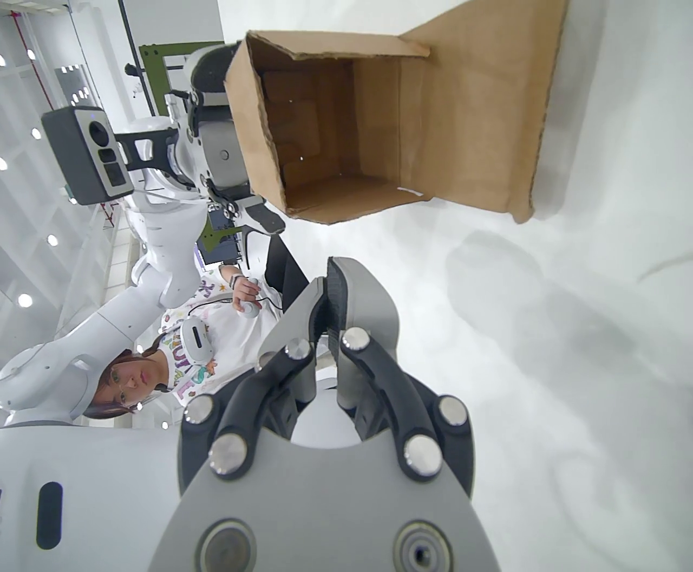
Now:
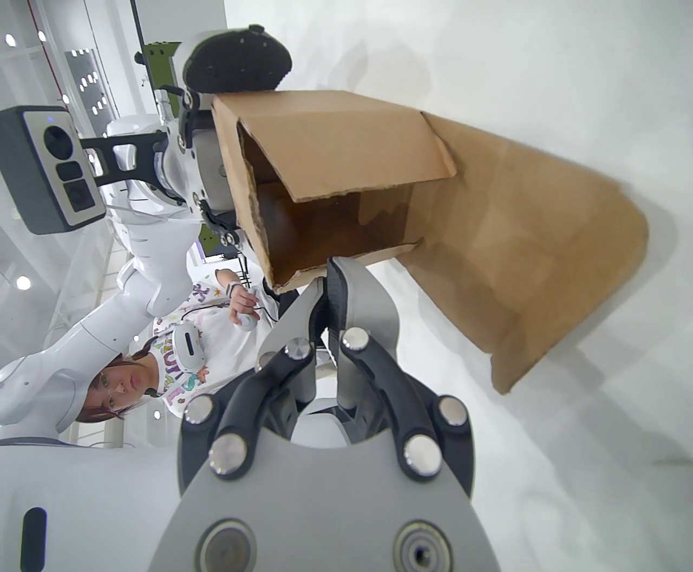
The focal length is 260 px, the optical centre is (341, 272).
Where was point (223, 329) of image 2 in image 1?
[229, 322]
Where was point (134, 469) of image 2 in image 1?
[151, 445]
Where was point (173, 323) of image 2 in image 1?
[180, 319]
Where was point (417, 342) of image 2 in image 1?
[418, 260]
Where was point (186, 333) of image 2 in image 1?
[193, 327]
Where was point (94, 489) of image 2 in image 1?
[112, 464]
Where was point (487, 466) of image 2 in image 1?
[492, 356]
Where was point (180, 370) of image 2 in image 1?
[189, 364]
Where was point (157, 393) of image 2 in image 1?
[167, 388]
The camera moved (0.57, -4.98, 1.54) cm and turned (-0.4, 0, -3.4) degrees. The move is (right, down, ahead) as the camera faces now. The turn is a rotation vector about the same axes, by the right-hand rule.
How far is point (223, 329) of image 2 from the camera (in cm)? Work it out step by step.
In image 1: (229, 322)
Lens distortion: small
With the camera's turn undone = (229, 322) rotated by (0.4, 0, 3.4) degrees = (226, 313)
Disparity in y = 313 - 329 = -16 px
Pixels from centre = 313 - 272 = 41 px
Depth = (focal length * move down - pixels from centre * move ahead) / disparity = (260 * (-4.98) - 41 * 1.54) / (-16) = (-1294.8 - 63.14) / (-16) = -1357.94 / (-16) = 84.9 cm
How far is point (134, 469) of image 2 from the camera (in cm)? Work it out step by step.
In image 1: (151, 445)
Lens distortion: too large to triangulate
Depth by eye: about 33.8 cm
